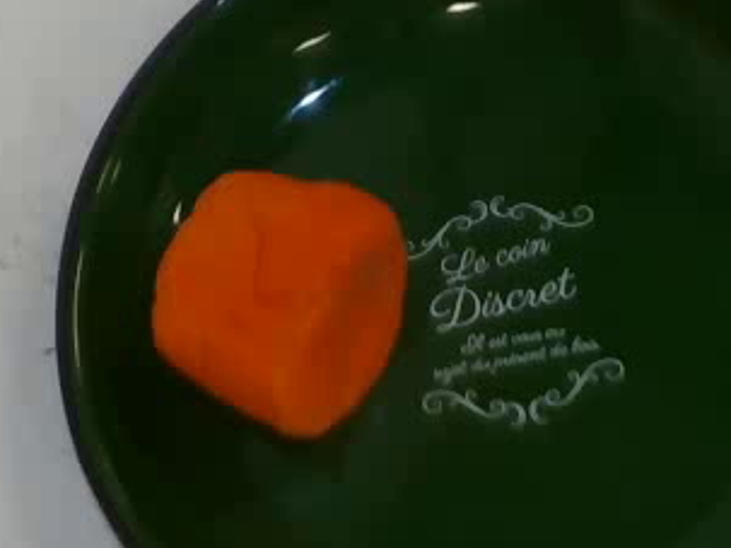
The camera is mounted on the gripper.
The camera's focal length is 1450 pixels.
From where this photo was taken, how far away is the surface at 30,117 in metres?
Approximately 0.433 m.
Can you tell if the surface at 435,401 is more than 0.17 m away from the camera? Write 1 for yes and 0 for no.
1
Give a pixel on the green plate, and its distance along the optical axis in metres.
674,515, 0.362 m
